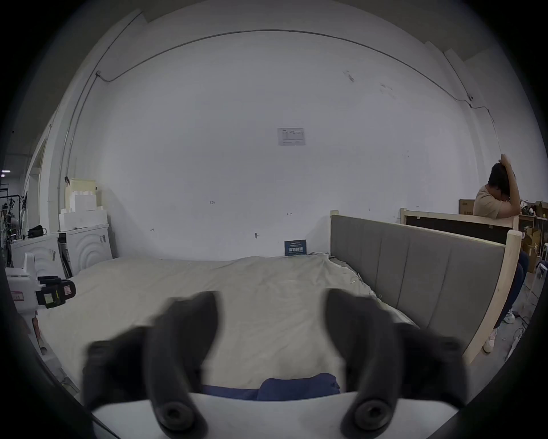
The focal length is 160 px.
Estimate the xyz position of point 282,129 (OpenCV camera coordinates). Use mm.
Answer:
(69, -745, 1213)

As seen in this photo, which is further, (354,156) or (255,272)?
(354,156)

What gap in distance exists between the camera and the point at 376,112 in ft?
4.013

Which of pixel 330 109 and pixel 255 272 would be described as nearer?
pixel 255 272

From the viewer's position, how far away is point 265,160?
123.0cm

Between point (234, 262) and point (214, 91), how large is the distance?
1.526 m

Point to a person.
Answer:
(498,196)

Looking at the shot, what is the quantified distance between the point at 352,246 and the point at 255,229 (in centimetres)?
73.9

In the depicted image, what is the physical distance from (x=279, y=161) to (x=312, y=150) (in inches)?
11.64

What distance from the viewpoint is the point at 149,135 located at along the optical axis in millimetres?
1143

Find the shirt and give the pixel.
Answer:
(296, 385)

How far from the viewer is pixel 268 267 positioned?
1004mm

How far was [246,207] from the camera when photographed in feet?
4.110

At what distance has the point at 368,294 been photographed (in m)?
0.527

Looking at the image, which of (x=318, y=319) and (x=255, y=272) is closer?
(x=318, y=319)

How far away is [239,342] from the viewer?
1.304ft

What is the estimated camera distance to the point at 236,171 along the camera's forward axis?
4.023ft

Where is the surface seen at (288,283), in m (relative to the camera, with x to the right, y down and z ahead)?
(0.071, 0.316, 0.774)

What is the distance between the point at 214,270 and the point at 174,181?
2.777 feet
